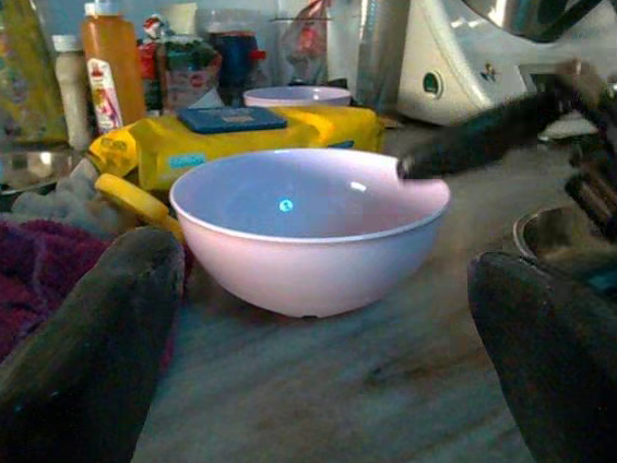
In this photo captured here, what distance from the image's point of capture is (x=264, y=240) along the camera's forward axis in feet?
0.56

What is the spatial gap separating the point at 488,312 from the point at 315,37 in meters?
0.65

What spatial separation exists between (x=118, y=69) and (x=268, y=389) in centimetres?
38.4

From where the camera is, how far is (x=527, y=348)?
0.08m

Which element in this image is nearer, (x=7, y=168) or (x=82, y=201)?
(x=82, y=201)

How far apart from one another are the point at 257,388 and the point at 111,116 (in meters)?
0.37

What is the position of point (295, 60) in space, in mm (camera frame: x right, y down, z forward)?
(-20, -262, 669)

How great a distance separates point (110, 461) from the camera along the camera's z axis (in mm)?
66

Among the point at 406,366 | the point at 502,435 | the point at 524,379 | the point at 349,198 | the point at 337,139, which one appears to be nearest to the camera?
the point at 524,379

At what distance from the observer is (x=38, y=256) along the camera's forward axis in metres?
0.21

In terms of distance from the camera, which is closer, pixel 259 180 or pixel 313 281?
pixel 313 281

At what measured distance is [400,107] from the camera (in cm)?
70.4

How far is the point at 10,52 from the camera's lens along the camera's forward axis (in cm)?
49.1

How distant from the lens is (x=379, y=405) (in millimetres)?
178

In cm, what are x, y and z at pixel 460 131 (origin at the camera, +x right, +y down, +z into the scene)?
(6.6, -4.3, 19.1)

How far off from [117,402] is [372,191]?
221 millimetres

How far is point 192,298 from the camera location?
246 millimetres

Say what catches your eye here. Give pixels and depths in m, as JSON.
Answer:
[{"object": "bowl", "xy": [310, 226], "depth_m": 0.283}]
